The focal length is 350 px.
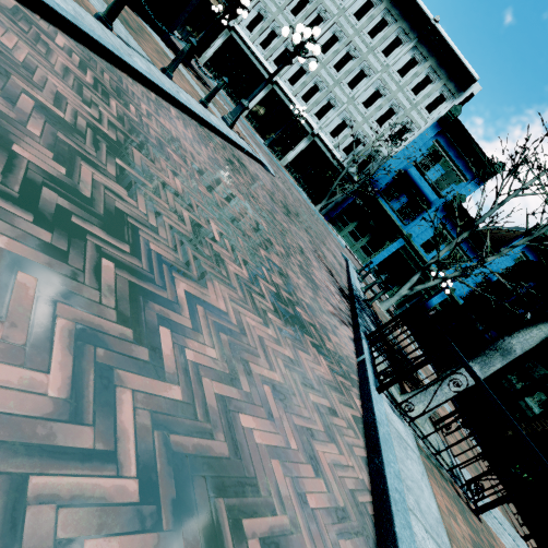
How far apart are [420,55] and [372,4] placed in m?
4.85

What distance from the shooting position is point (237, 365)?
224 centimetres

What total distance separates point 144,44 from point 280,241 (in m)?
5.64

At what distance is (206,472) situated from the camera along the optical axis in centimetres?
144

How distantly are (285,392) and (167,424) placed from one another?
4.08 feet

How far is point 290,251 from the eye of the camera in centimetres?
662

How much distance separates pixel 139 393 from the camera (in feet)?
4.68

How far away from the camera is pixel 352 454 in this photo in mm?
2761

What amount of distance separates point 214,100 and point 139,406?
1441 centimetres

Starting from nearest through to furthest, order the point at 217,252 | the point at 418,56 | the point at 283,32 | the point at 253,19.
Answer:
the point at 217,252, the point at 283,32, the point at 418,56, the point at 253,19

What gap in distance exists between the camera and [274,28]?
88.4ft

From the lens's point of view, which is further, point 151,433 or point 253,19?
point 253,19

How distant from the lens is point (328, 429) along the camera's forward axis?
271 centimetres

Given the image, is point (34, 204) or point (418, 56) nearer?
point (34, 204)

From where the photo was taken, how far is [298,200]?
1837 centimetres

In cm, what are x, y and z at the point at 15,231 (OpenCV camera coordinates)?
(-110, -18, 148)

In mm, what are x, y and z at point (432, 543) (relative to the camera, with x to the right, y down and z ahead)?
(1186, 2015, 2511)

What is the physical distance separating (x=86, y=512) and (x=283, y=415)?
1464 mm

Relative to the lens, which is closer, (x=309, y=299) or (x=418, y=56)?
(x=309, y=299)

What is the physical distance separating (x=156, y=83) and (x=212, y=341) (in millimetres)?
5198

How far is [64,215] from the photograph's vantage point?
6.01 ft

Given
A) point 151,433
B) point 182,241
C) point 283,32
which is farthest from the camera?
point 283,32

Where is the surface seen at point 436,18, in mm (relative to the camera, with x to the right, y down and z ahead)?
(10652, -16769, 24277)
